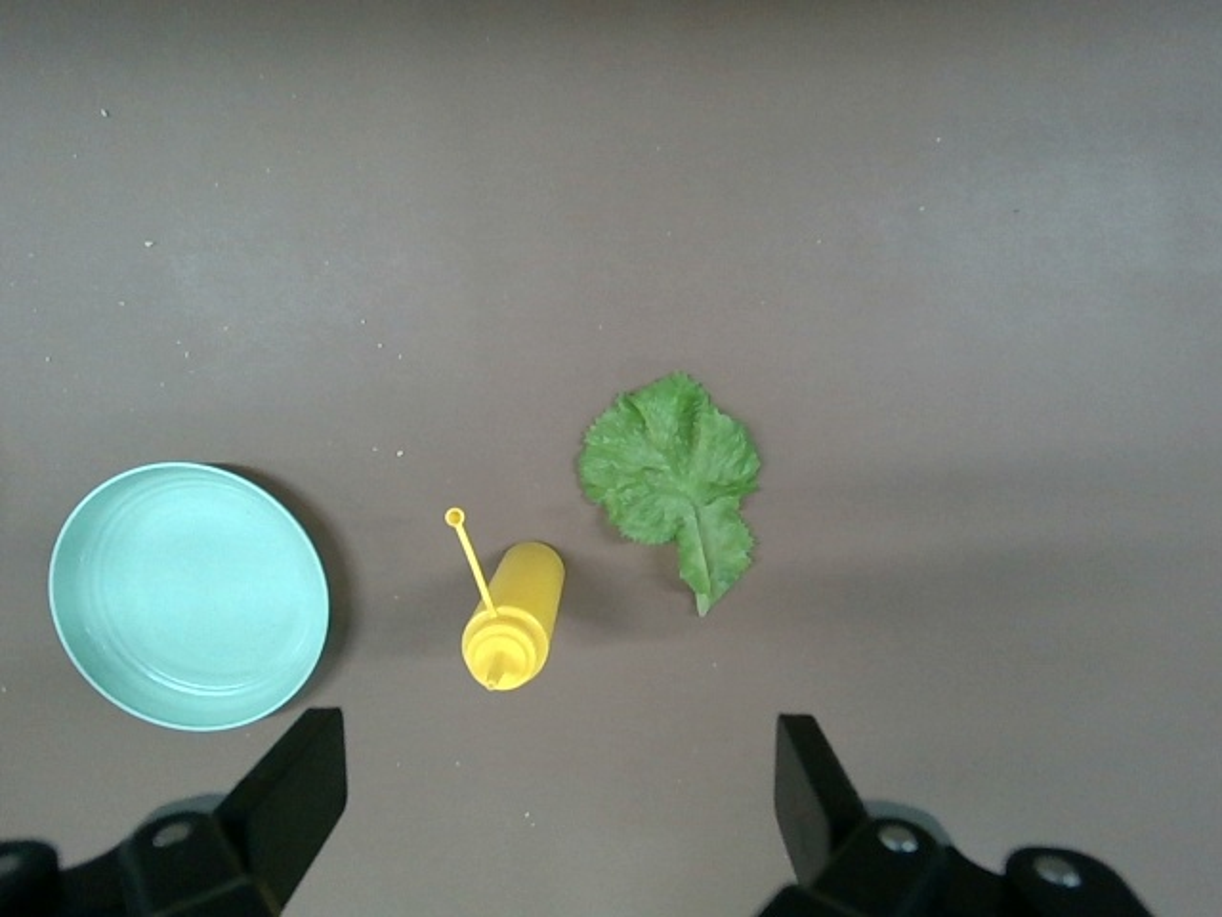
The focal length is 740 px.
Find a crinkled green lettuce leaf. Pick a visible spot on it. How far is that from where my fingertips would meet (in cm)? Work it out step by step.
Where the fingertips would meet: at (567, 731), depth ≈ 16.4 cm
Crinkled green lettuce leaf: at (674, 467), depth ≈ 52.3 cm
Ahead = object depth − fingertip depth = 52.3 − 16.4 = 35.9 cm
Right of the fingertips ≈ 5.2 cm
Down from the fingertips ≈ -5.6 cm
Straight-line distance = √(ahead² + right² + down²) = √(35.9² + 5.2² + (-5.6)²) = 36.7 cm
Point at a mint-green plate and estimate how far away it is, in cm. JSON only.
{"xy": [188, 598], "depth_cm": 54.3}
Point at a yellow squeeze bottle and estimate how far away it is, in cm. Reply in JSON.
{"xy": [518, 616], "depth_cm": 40.7}
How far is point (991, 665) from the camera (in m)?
0.55
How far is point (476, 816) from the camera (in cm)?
57.4
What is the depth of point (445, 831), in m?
0.58
